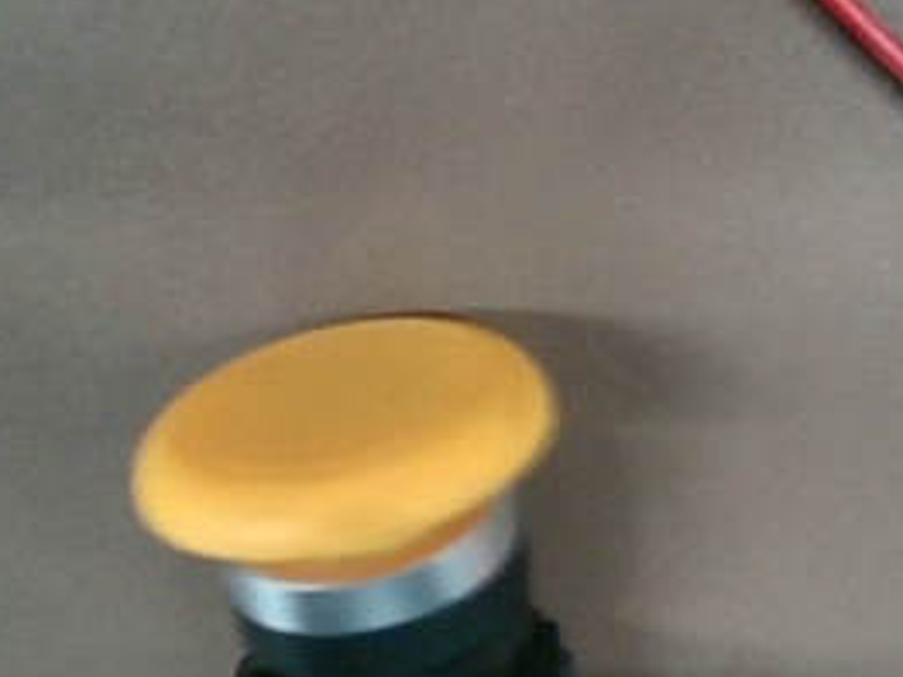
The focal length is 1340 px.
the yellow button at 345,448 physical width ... 3.9 cm
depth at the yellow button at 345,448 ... 11.9 cm
